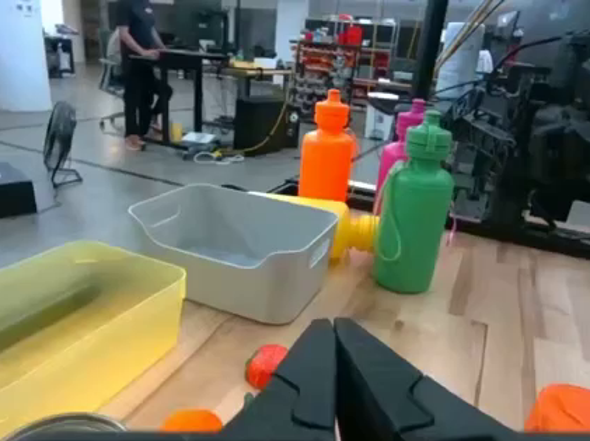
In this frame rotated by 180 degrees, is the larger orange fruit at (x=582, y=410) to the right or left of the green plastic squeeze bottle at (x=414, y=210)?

left

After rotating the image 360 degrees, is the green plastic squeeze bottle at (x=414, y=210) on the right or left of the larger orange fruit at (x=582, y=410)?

left

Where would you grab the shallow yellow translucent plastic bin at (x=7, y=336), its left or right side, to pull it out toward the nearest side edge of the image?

left

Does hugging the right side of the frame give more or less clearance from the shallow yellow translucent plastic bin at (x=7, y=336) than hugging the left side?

more

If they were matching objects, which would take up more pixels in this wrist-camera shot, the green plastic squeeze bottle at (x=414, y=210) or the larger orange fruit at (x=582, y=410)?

the larger orange fruit

